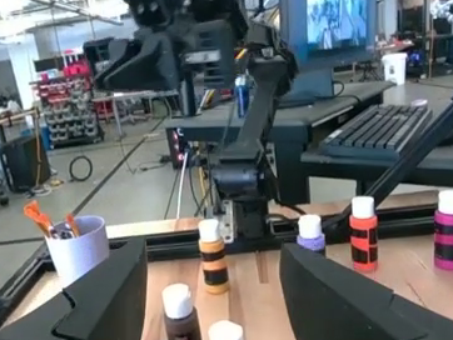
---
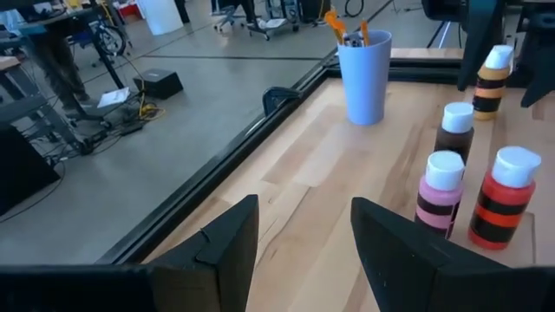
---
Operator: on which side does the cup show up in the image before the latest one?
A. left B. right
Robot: A
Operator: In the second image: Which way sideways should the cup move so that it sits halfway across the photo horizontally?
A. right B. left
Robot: B
